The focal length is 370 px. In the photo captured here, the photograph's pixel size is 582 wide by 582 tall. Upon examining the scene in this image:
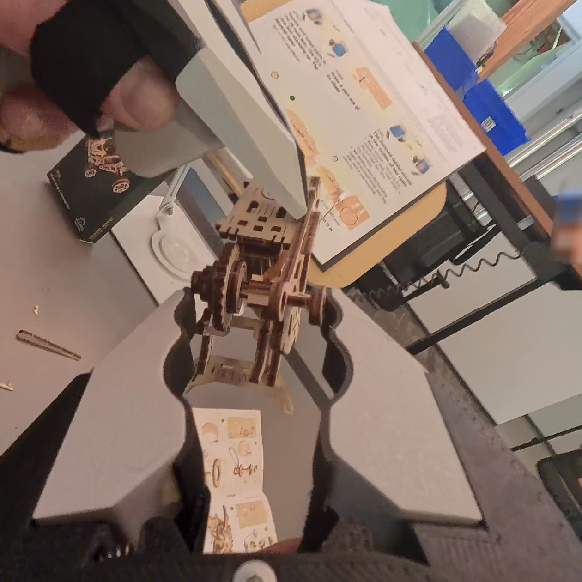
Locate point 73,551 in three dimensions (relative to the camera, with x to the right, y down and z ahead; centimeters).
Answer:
(-3.3, 4.0, 4.9)

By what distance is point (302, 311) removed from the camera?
71.8cm

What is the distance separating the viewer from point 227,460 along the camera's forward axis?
0.357 meters

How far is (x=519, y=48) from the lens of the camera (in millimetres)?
2454

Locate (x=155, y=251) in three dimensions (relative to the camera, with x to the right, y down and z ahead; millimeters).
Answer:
(-184, -46, 482)

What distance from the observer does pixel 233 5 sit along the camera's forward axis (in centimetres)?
16.0

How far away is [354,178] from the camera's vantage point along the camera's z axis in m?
0.465

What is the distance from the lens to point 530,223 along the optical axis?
5.295 feet

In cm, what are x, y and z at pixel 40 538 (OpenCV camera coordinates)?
(-3.9, 3.9, 5.0)

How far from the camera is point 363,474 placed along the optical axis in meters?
0.066

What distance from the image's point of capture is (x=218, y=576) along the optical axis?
0.045m

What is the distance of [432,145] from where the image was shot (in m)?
0.515
